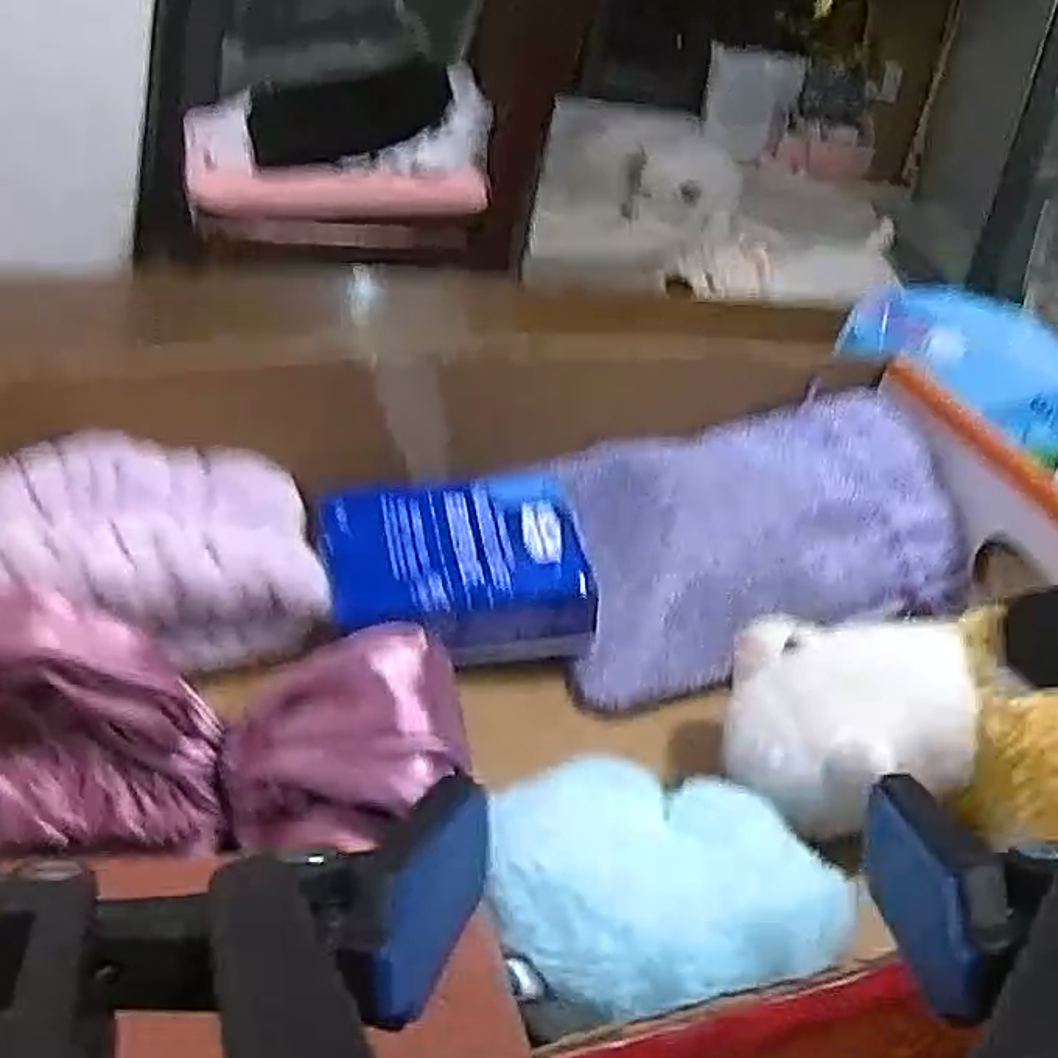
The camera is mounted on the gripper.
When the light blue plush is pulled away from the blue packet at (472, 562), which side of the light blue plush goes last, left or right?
Left.
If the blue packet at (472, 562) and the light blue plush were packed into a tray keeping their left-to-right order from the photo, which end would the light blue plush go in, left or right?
Right.
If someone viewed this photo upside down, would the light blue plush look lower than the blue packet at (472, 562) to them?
No.
